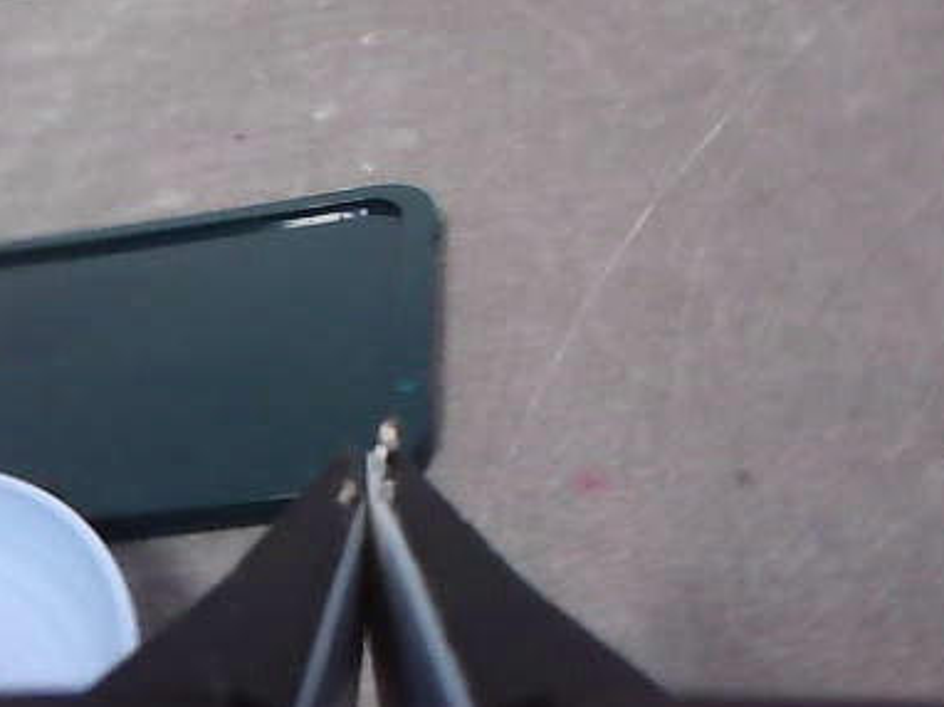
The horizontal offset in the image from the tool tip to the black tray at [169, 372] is 6.5 centimetres left.
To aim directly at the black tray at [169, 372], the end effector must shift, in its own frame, down.
